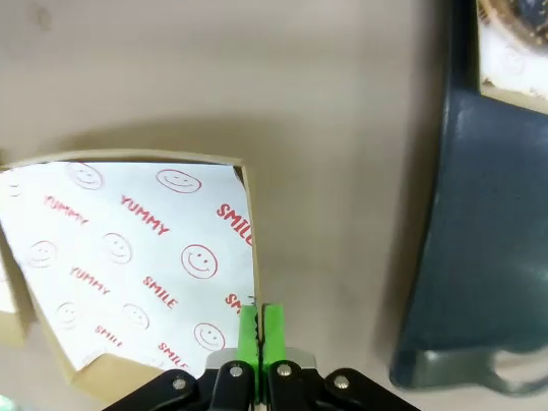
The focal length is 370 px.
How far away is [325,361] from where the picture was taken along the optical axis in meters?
0.255

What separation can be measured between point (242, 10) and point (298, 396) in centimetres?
17.6

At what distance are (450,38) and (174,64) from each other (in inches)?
5.73

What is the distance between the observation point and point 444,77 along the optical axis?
0.173 m

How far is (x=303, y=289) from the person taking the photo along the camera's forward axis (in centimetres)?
23.3

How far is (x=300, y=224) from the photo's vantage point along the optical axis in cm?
21.7

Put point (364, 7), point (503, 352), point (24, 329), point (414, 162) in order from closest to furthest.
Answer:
point (364, 7)
point (414, 162)
point (24, 329)
point (503, 352)

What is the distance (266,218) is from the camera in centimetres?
21.6

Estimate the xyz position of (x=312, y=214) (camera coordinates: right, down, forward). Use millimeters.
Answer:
(23, 5, 215)

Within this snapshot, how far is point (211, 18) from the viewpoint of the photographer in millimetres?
176

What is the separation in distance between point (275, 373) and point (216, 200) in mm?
72

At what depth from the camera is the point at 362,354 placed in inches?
9.94

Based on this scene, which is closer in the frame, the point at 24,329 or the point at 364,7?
the point at 364,7

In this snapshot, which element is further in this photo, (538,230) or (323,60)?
(538,230)

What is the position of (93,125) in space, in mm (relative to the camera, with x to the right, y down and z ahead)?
(-105, -48, 195)

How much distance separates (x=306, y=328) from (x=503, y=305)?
15.2 cm

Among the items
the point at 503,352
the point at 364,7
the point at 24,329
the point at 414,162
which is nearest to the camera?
the point at 364,7

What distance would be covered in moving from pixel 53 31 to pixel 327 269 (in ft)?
0.736

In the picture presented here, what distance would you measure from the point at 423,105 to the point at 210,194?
13.0cm

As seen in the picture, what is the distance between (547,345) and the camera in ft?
0.820

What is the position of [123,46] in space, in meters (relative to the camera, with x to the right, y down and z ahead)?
(-0.082, -0.089, 0.180)

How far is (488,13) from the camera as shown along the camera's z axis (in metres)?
0.143
